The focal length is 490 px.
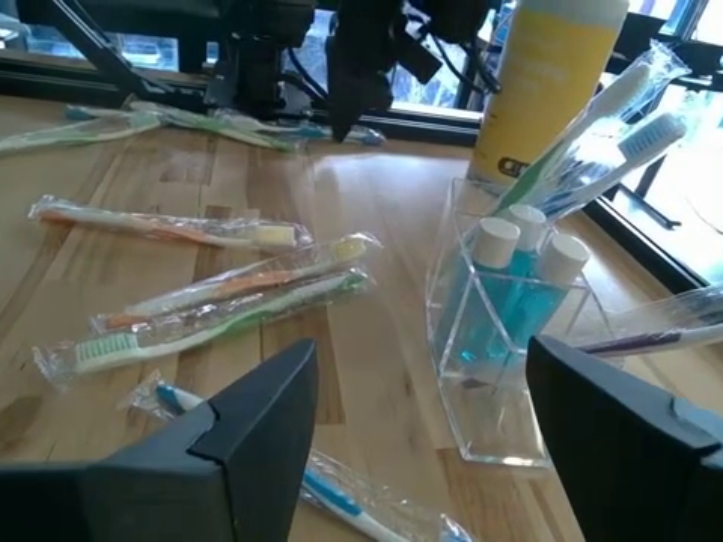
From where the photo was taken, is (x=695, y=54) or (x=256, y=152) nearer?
(x=256, y=152)

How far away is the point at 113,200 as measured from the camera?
1.314ft

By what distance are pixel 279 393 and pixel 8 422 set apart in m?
0.217

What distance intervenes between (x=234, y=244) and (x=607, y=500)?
0.333 metres

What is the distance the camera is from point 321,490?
0.216 meters

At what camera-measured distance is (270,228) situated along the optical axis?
37.9 cm

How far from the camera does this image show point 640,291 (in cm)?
42.0

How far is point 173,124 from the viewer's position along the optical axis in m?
0.547

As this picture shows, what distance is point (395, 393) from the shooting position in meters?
0.278

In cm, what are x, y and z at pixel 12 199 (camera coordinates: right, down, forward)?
(-26.4, -5.4, 37.8)

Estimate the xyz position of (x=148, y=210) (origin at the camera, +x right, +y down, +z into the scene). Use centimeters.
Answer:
(-17.0, -4.9, 39.6)

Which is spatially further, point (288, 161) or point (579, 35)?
point (288, 161)

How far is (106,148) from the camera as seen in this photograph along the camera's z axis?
474 millimetres

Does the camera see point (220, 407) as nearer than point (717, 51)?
Yes

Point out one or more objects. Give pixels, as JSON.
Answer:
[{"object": "holder", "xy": [496, 362]}]

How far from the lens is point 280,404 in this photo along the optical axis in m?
0.077

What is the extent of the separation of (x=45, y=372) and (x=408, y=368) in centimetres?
19.4

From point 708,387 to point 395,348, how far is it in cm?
22.2
